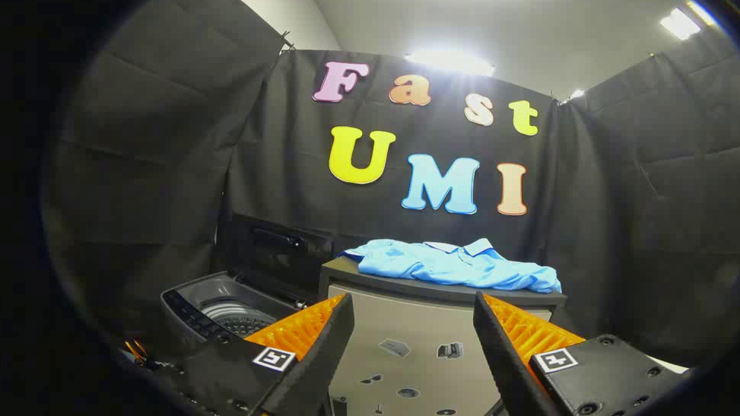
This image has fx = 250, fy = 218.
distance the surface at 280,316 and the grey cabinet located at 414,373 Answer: 0.404 m
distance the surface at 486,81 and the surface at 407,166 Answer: 0.769 m
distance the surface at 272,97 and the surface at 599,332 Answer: 1.947 m
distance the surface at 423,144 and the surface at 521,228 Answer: 0.681 m
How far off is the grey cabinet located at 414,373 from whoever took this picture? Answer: 0.303 m
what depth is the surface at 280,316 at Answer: 0.564 m
